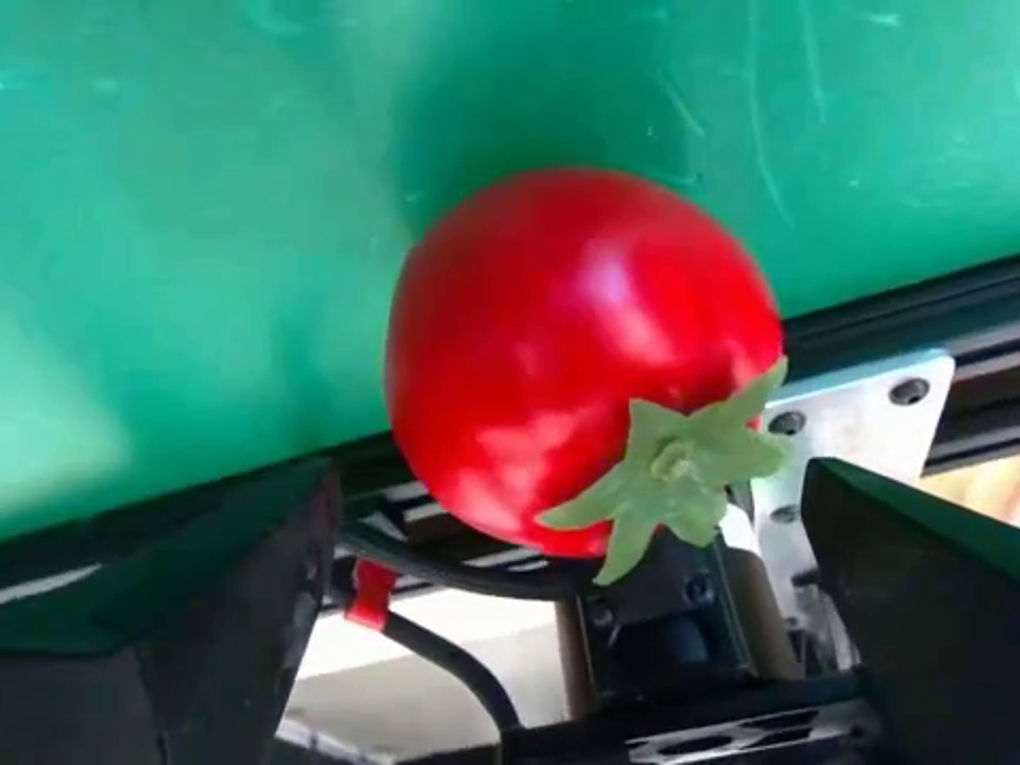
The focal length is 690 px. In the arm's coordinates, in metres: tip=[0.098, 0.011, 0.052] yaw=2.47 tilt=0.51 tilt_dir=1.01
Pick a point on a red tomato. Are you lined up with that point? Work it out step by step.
Red tomato: at (579, 364)
Where the gripper would land: (553, 228)
Gap right in the image: about -0.003 m
Gap up in the image: about 0.021 m (measured parallel to the ground, though from here the point appears below the landing spot)
Image right, in the arm's axes = (cos(yaw), sin(yaw)) = (cos(2.47), sin(2.47)) = (-0.783, 0.622)
Image up, in the arm's axes = (-sin(yaw), cos(yaw)) = (-0.622, -0.783)
Move = gap right * image right + gap up * image up = -0.003 * (-0.783, 0.622) + 0.021 * (-0.622, -0.783) = (-0.011, -0.018) m
Goal = tip + move = (0.098, 0.011) + (-0.011, -0.018) = (0.087, -0.007) m
Length of the move = sqrt((-0.011)^2 + (-0.018)^2) = 0.021 m
Lined up (within 0.02 m)? 0.021 >= 0.02, so no
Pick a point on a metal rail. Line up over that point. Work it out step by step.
Metal rail: at (953, 349)
Where the gripper would land: (553, 228)
Gap right in the image: about 0.107 m
Gap up in the image: about -0.039 m
Image right, in the arm's axes = (cos(yaw), sin(yaw)) = (cos(2.47), sin(2.47)) = (-0.783, 0.622)
Image up, in the arm's axes = (-sin(yaw), cos(yaw)) = (-0.622, -0.783)
Move = gap right * image right + gap up * image up = 0.107 * (-0.783, 0.622) + (-0.039) * (-0.622, -0.783) = (-0.060, 0.097) m
Goal = tip + move = (0.098, 0.011) + (-0.060, 0.097) = (0.038, 0.108) m
Length of the move = sqrt((-0.060)^2 + 0.097^2) = 0.114 m
Lined up before the move (within 0.02 m)? 0.114 >= 0.02, so no
